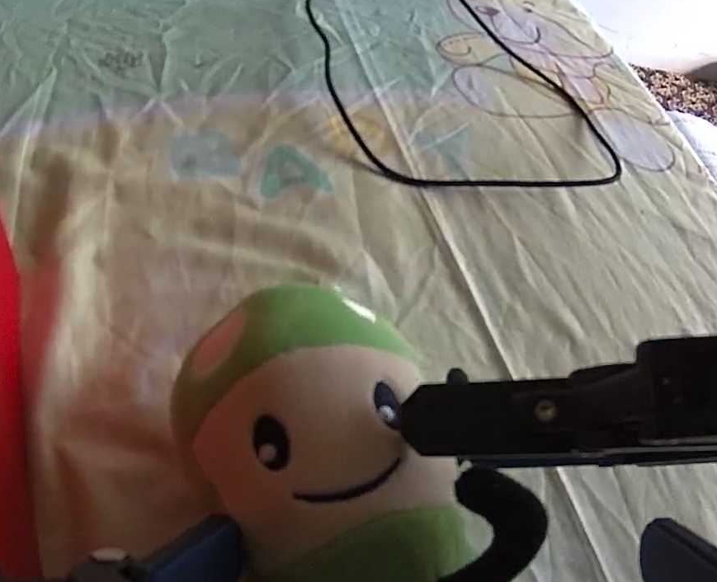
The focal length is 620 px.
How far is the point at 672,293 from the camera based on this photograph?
11.67 inches

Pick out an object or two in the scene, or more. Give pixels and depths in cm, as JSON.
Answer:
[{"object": "green plush toy", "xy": [337, 485], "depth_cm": 13.4}]

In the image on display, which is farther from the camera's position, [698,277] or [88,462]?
[698,277]

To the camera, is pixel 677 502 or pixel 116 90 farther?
pixel 116 90

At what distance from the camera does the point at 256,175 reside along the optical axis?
30.1 centimetres

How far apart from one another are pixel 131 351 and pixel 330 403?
4.84 inches

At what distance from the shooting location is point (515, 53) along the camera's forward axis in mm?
420

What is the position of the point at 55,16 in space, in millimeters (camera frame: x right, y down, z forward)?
(-228, -206, 382)

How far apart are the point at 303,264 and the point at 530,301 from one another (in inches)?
4.16

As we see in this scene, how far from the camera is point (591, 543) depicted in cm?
20.8

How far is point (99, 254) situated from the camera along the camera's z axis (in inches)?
10.15

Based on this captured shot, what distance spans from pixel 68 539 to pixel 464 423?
0.15 metres

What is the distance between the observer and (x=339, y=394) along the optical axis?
0.14 m

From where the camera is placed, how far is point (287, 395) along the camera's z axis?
143mm

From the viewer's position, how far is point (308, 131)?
1.071ft

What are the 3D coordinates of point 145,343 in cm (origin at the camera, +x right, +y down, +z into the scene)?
(-8.6, 1.9, 23.5)

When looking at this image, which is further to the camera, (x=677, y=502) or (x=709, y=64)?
(x=709, y=64)

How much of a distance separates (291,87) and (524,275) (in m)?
0.18
